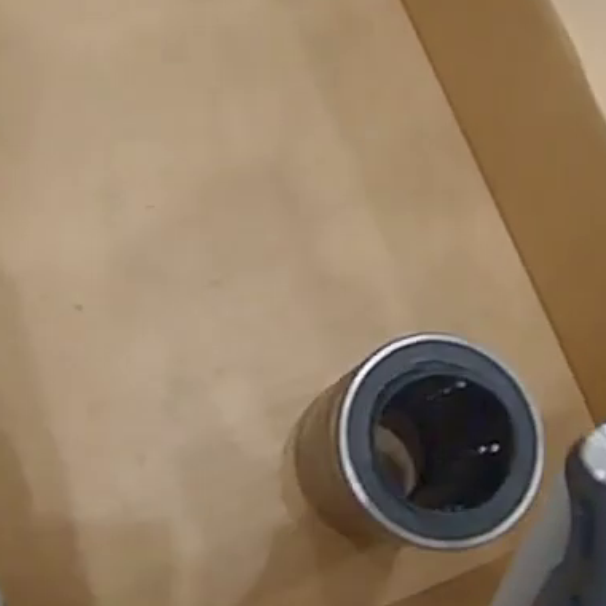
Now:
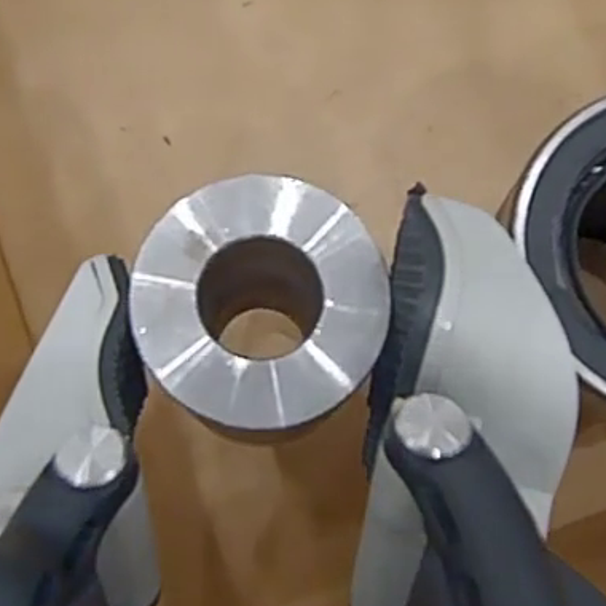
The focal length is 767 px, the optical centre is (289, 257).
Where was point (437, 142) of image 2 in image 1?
[286, 330]
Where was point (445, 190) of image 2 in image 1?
[288, 362]
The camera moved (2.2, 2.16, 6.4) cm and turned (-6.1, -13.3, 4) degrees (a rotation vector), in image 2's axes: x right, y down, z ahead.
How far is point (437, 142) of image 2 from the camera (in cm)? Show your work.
Same point in image 1: (286, 330)
Lens distortion: small
With the camera's turn undone = (286, 330) rotated by (6.1, 13.3, -4) degrees = (469, 242)
Parallax in y = 242 − 142 = 100 px
Pixels from centre = 242 − 257 = -15 px
Depth = (focal length × move down − pixels from centre × move ahead) / parallax = (767 × 2.16 − (-15) × 6.4) / 100 = (1656.72 − (-96)) / 100 = 1752.72 / 100 = 17.5 cm
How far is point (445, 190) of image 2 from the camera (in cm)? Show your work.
Same point in image 1: (288, 362)
Lens distortion: small
With the camera's turn undone = (288, 362) rotated by (6.1, 13.3, -4) degrees = (473, 275)
Parallax in y = 275 − 190 = 85 px
Pixels from centre = 275 − 257 = 18 px
Depth = (focal length × move down − pixels from centre × move ahead) / parallax = (767 × 2.16 − 18 × 6.4) / 85 = (1656.72 − 115.2) / 85 = 1541.52 / 85 = 18.1 cm
